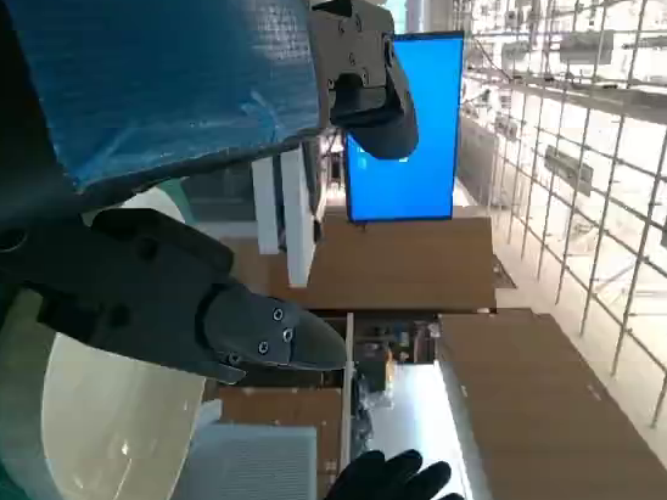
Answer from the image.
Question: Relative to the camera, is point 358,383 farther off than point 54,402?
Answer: Yes

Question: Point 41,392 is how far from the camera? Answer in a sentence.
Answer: Its depth is about 241mm.

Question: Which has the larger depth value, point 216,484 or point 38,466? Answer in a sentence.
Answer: Point 216,484 is deeper.

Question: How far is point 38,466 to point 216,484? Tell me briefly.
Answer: Looks like 879mm.

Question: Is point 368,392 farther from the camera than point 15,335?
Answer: Yes

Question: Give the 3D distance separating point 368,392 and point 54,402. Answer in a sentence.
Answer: It comes to 2925mm.

